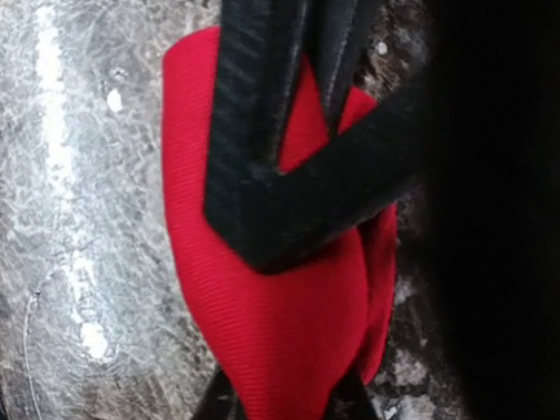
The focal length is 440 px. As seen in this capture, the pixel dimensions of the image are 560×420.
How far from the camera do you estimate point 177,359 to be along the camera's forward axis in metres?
0.091

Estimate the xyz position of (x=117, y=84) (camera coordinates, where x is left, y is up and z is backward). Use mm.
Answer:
(36, 27, -90)

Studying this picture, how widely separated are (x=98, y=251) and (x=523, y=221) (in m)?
0.106

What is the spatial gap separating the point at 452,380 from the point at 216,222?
0.253 ft

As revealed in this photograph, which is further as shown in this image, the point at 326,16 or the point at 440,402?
the point at 440,402

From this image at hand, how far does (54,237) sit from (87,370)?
0.030 meters

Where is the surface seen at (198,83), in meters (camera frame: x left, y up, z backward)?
(0.013, 0.021, -0.069)

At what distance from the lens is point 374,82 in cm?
10.0

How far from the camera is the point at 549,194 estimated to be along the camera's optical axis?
10.9 cm

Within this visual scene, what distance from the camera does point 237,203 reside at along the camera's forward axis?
64 mm

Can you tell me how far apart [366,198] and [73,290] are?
0.067 meters

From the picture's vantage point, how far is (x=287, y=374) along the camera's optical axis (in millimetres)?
63

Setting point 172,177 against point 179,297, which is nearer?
point 172,177

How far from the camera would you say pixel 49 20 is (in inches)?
3.43

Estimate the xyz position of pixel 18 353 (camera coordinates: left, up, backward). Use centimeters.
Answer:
(5.9, -3.2, -8.4)

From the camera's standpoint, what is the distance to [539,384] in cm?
10.8

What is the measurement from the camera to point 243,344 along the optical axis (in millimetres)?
64

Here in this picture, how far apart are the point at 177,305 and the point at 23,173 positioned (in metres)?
0.045

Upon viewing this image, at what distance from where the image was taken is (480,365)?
0.341 feet

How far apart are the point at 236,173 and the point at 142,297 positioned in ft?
0.140

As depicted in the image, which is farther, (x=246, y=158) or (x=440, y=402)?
(x=440, y=402)
